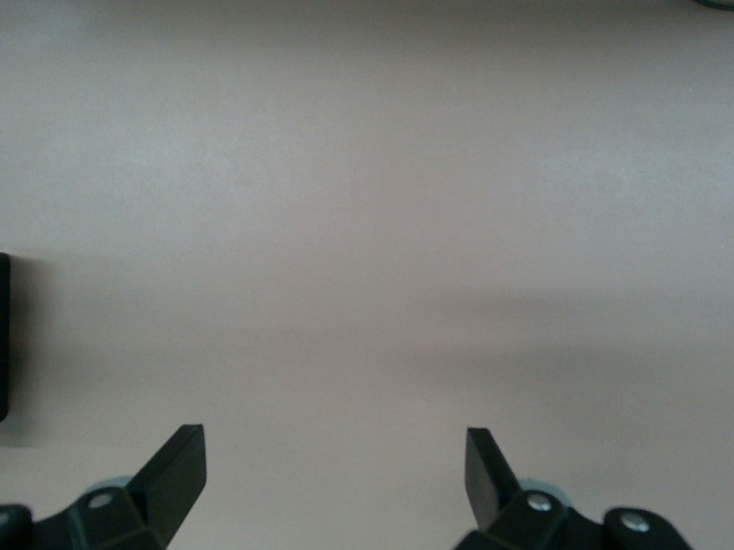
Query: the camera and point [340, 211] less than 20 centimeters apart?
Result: Nope.
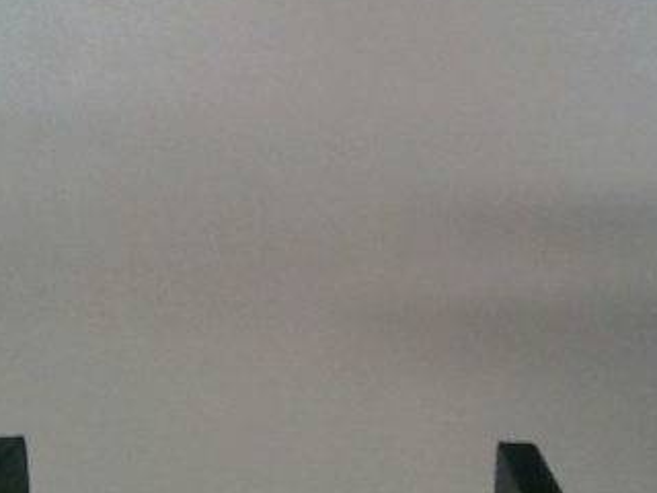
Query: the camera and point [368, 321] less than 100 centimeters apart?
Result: Yep.
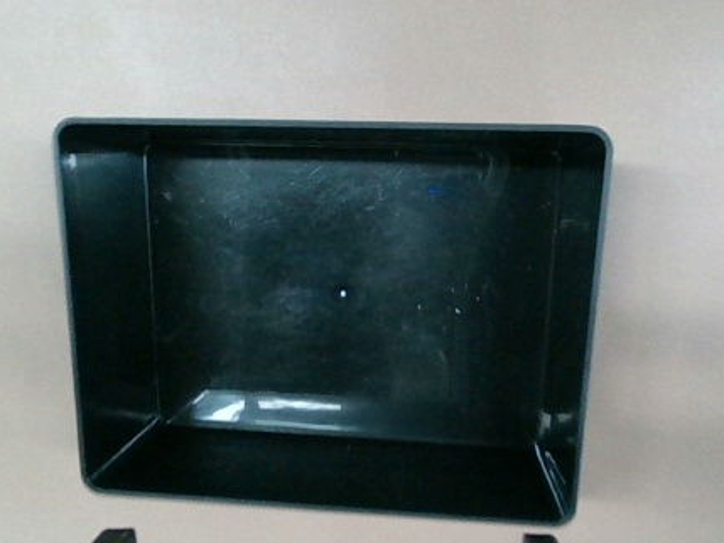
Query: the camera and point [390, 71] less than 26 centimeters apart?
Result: Nope.
